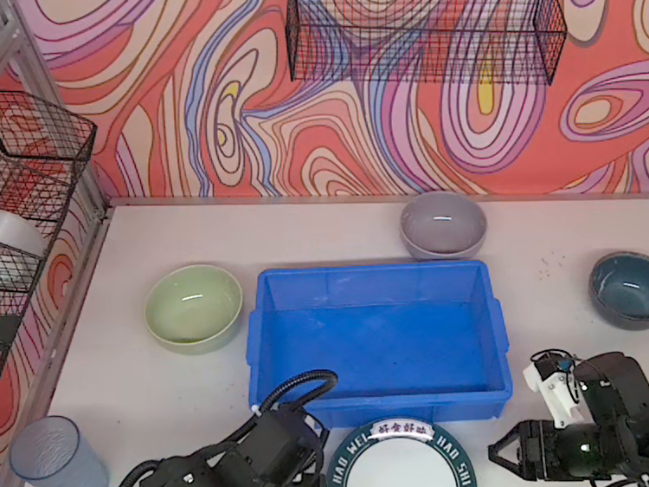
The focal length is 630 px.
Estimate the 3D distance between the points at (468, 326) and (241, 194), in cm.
52.5
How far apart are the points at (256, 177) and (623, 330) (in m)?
0.73
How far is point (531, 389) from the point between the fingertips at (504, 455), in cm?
10.0
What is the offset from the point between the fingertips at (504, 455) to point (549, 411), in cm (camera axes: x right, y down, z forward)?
3.8, -7.3, -7.0
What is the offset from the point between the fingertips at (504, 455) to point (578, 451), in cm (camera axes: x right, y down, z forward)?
5.9, -3.8, -11.2
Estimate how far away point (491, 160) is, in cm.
122.6
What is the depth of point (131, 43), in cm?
102.4
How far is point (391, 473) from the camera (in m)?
0.86
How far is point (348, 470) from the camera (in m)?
0.86
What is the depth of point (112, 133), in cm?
115.8
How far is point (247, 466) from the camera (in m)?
0.60
